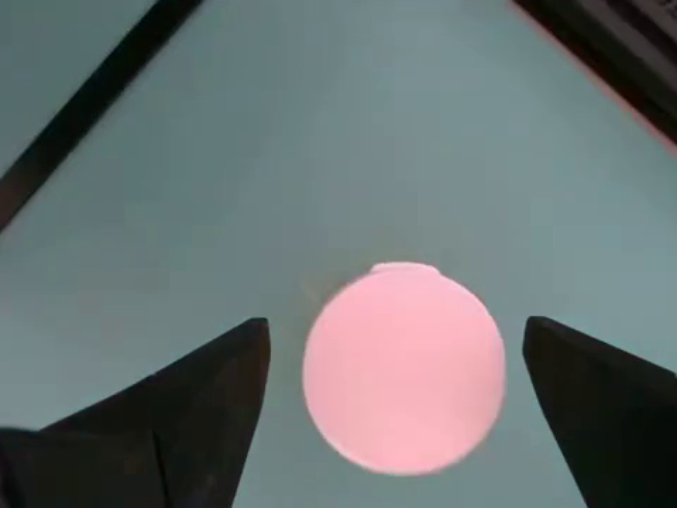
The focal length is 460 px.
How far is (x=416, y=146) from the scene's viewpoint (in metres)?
0.164

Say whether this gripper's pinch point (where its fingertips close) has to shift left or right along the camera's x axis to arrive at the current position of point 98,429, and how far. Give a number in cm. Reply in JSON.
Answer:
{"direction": "left", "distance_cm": 4.4}

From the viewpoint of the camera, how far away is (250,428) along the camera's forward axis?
0.093 meters

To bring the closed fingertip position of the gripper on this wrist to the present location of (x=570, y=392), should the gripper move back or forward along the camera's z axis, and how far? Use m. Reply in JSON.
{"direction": "back", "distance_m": 0.023}

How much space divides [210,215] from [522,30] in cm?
13.3

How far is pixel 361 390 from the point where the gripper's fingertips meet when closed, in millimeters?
19

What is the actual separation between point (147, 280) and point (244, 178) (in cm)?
4.8

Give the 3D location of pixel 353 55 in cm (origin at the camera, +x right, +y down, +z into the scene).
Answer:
(0.5, -7.1, 16.4)

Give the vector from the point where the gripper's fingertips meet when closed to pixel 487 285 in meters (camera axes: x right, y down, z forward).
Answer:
(0.041, -0.007, 0.056)

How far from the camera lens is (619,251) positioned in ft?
0.549

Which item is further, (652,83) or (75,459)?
(652,83)

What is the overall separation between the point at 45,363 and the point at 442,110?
0.537ft

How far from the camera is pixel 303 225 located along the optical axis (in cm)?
16.2

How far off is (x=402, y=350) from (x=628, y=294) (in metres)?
0.120

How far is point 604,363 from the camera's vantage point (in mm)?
77

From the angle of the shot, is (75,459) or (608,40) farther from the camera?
(608,40)

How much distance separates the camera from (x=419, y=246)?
0.164m

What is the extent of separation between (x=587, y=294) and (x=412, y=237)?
0.227 ft

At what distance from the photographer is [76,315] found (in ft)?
0.515

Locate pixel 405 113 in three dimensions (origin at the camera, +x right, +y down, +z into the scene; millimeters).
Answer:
(24, -51, 164)

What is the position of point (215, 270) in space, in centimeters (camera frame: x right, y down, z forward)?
(-4.3, 0.6, 16.0)

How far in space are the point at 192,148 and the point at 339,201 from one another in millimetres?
54

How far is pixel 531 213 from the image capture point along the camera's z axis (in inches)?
6.53

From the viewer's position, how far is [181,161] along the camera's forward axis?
16.0cm
